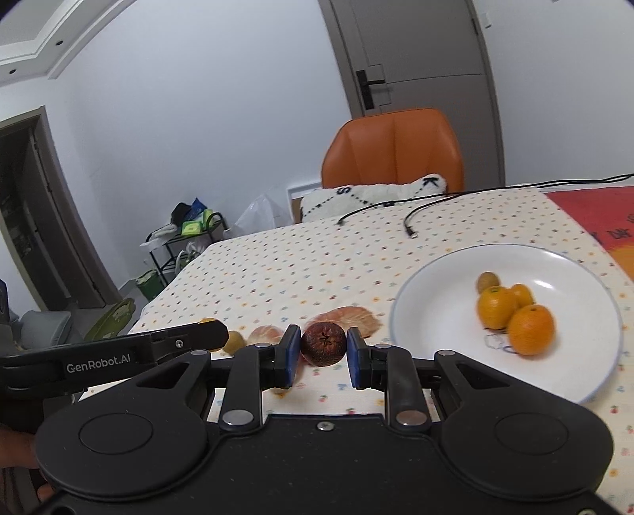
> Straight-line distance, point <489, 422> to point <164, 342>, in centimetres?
13.8 cm
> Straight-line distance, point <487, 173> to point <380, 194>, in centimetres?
117.6 cm
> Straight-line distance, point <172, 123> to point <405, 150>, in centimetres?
163.7 cm
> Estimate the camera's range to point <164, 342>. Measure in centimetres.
12.6 cm
